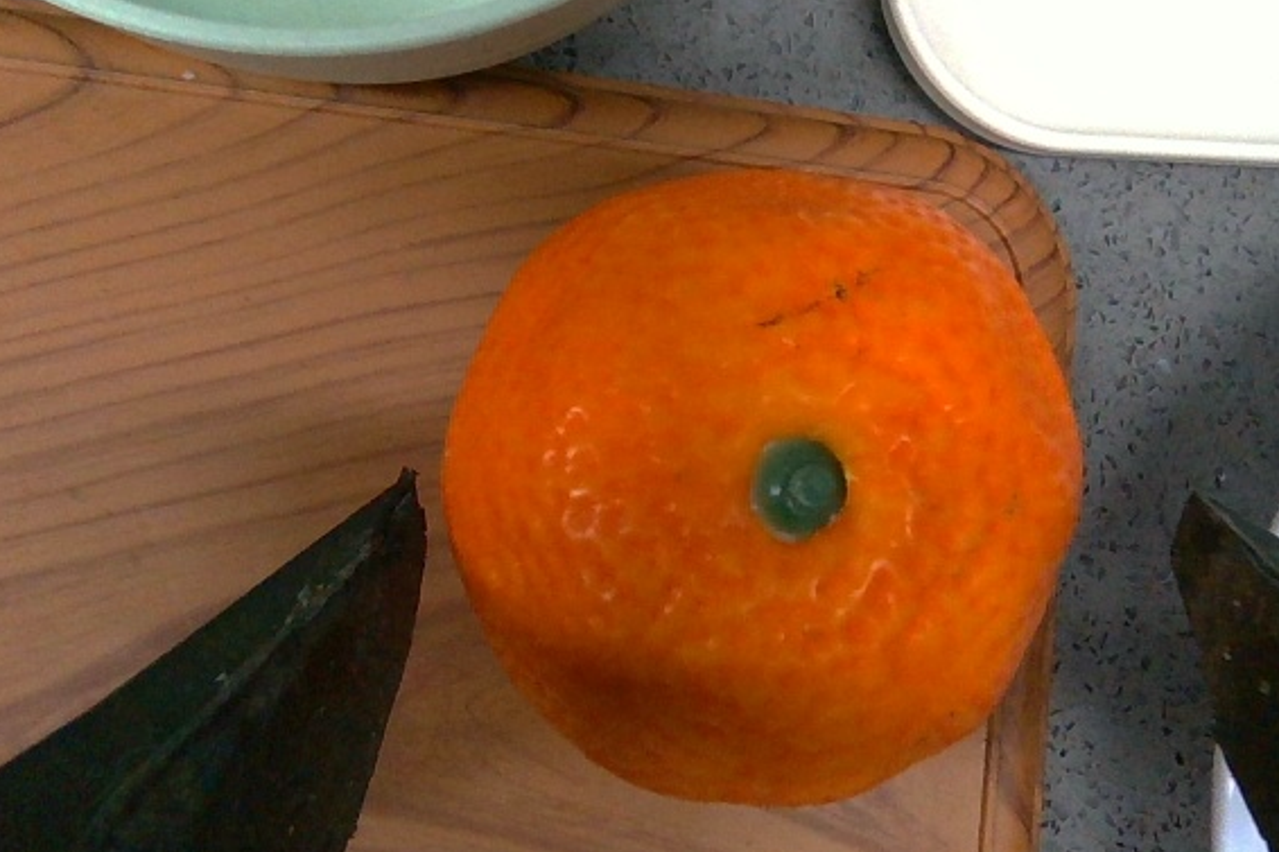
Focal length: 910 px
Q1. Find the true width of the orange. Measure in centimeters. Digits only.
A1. 6.4

